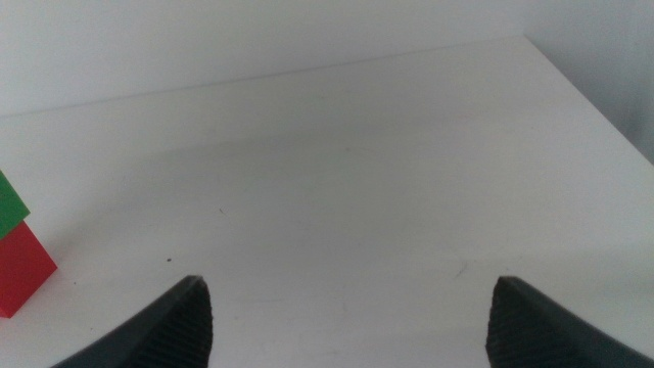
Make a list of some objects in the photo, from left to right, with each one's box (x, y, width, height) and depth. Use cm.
red block: [0, 222, 57, 96], 34.7 cm
green block: [0, 171, 30, 68], 33.4 cm

